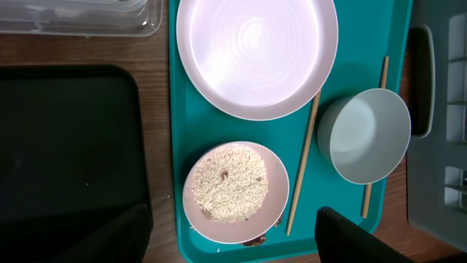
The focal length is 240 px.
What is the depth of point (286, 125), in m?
0.307
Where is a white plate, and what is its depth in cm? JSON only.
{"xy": [258, 44], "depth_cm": 27.5}
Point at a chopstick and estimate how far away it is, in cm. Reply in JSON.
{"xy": [305, 150], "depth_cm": 31.6}
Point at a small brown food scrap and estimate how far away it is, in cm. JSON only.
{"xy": [258, 241], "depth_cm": 29.5}
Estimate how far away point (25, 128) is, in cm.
23.9
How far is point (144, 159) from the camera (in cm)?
27.2
